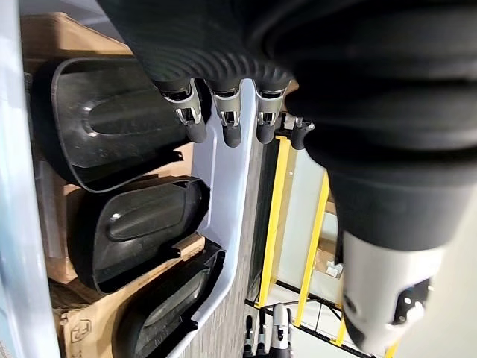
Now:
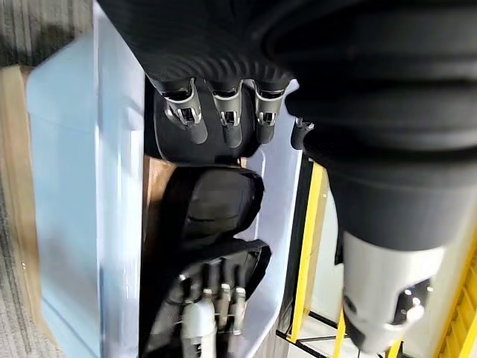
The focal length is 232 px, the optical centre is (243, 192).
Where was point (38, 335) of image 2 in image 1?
out of view
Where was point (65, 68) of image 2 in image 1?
out of view
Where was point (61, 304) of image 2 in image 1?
out of view
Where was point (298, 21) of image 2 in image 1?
on the gripper
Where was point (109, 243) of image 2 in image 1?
[4, 227]
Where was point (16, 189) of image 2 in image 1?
out of view
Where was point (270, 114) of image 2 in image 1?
on the gripper
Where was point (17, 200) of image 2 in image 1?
out of view
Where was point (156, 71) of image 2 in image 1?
on the gripper
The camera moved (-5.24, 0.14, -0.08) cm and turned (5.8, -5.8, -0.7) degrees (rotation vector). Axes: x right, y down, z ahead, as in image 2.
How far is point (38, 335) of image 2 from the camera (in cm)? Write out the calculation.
In image 1: out of view, so can't triangulate
Depth ~ 50.6 cm
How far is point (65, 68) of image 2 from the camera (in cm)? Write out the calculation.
In image 1: out of view, so can't triangulate
Depth ~ 23.7 cm
